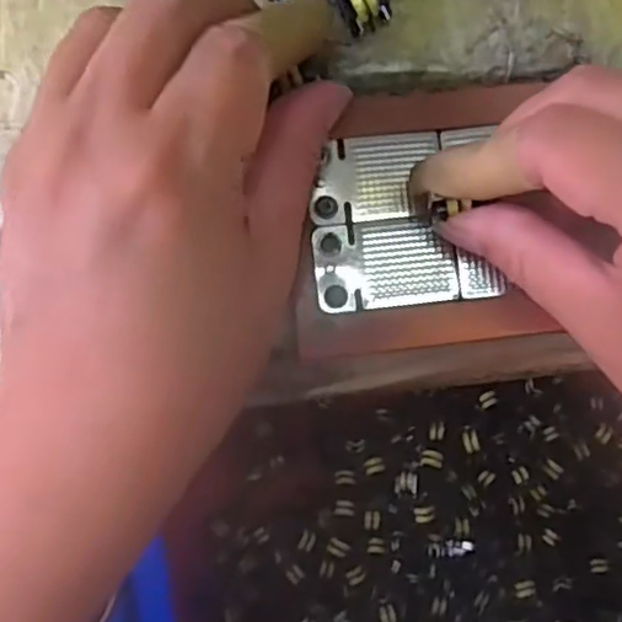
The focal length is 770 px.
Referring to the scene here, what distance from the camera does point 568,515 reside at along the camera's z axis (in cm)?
36.3

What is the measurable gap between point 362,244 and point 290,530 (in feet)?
0.667

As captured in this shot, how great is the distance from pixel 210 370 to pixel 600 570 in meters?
0.267

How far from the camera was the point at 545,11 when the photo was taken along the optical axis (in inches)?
8.66

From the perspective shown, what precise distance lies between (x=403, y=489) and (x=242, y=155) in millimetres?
239

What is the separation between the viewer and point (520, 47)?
220 mm

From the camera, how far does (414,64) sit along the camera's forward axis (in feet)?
0.729

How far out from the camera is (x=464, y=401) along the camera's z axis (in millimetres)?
363

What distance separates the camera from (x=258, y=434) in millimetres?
375

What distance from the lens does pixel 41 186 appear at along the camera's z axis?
0.567 ft

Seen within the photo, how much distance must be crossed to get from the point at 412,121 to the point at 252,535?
0.235m

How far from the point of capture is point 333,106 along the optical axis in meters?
0.212

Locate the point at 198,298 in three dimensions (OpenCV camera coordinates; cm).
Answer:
(-2.3, -0.3, 17.5)

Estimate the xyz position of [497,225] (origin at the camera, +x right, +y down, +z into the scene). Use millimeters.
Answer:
(51, -23, 198)

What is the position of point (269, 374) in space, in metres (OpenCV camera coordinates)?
(-0.010, 0.019, 0.233)

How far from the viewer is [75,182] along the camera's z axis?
16.8 cm
